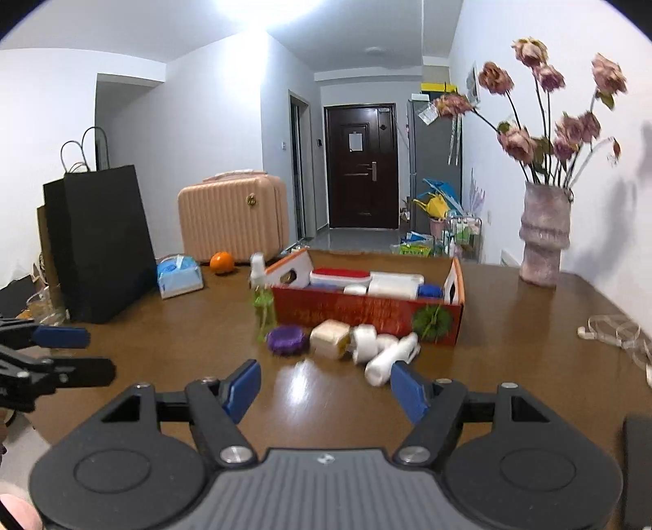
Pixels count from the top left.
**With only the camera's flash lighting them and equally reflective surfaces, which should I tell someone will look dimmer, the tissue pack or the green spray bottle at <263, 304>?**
The tissue pack

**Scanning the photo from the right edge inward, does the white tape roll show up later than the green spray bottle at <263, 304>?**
No

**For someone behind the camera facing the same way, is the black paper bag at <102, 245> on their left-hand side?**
Yes

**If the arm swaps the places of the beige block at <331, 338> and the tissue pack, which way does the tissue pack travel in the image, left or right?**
Right

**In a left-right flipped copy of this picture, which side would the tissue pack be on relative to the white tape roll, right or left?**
Right

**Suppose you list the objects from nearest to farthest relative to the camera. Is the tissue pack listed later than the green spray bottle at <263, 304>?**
Yes

